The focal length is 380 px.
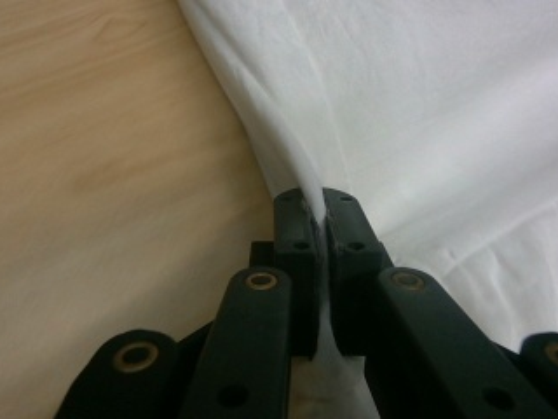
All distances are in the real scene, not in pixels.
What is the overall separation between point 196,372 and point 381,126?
0.117 meters

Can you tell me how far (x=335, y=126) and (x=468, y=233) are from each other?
0.060 m

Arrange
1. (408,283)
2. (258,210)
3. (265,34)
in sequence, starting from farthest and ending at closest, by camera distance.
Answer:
(265,34) > (258,210) > (408,283)

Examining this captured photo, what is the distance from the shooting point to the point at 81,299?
0.103 meters

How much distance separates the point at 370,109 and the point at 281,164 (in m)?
0.053

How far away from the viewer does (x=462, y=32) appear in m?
0.176

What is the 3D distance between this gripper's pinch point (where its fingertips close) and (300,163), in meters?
0.021

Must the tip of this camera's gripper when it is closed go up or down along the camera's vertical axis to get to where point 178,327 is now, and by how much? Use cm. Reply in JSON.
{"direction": "down", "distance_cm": 2.6}

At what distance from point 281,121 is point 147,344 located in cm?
8.2

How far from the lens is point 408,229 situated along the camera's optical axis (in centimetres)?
13.2

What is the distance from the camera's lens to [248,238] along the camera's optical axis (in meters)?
0.112

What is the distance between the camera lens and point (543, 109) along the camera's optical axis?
6.56 inches

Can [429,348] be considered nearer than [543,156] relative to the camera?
Yes

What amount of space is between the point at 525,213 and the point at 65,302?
0.159 m

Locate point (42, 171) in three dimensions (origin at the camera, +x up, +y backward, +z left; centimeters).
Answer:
(1.2, -11.6, 7.3)

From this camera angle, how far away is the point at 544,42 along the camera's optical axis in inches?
7.10

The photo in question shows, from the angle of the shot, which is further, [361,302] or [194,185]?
[194,185]

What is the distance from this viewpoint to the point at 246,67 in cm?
13.5

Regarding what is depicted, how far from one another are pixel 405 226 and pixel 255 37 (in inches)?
3.52

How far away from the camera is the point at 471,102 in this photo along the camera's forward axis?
0.536 feet

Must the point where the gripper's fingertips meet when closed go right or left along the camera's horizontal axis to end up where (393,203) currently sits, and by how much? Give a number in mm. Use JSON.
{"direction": "right", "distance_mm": 30}

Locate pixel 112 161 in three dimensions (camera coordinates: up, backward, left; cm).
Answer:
(1.5, -12.0, 5.3)

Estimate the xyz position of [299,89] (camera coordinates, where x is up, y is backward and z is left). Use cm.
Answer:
(4.4, -13.9, -0.7)

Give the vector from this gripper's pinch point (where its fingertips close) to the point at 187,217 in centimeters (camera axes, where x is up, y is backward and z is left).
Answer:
(0.4, -0.3, 3.8)

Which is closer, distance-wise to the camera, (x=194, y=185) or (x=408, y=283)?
(x=408, y=283)

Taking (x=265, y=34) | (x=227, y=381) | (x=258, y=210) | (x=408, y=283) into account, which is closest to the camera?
(x=227, y=381)

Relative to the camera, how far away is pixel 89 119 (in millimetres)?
126
